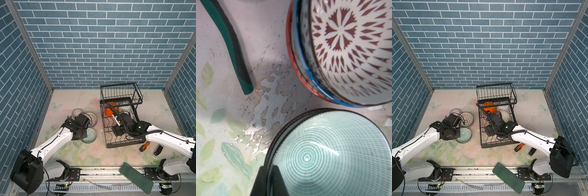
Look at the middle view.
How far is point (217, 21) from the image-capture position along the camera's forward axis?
0.371 ft

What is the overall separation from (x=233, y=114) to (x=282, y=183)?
0.360 ft

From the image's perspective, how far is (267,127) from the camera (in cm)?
15.3

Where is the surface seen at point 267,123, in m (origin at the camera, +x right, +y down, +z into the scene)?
(-0.038, 0.035, 0.153)

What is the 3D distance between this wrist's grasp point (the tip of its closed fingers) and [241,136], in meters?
0.08

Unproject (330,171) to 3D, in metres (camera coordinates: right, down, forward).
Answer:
(0.042, 0.083, 0.140)

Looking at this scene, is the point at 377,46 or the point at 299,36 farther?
the point at 377,46

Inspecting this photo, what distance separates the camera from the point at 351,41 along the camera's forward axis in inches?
5.13

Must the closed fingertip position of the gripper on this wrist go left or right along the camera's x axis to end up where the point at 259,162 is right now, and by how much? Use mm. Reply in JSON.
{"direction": "left", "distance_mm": 29}

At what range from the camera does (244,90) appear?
12.5 centimetres

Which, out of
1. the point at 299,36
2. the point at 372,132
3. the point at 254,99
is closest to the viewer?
the point at 299,36

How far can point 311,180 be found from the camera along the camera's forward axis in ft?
0.45

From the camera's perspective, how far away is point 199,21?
0.12 meters

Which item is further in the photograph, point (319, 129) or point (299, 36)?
point (319, 129)

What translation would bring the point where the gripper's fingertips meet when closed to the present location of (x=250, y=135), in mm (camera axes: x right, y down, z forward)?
(-41, -6, 60)

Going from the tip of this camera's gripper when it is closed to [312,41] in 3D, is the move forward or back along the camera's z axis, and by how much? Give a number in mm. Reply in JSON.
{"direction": "back", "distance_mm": 20}

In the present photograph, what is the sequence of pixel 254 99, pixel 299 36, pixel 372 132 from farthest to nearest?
pixel 254 99 → pixel 372 132 → pixel 299 36

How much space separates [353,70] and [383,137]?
6.2 cm

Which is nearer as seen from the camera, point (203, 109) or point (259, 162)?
point (203, 109)

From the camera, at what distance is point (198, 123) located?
0.416 ft

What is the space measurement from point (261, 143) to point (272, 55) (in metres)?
0.12

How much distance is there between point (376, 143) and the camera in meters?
0.12

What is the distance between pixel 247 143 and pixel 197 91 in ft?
0.32

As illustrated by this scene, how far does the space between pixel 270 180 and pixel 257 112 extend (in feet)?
0.29

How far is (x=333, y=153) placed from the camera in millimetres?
144

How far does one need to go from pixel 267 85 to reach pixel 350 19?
105mm

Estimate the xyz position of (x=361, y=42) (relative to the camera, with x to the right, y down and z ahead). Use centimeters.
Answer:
(6.3, -5.0, 13.2)
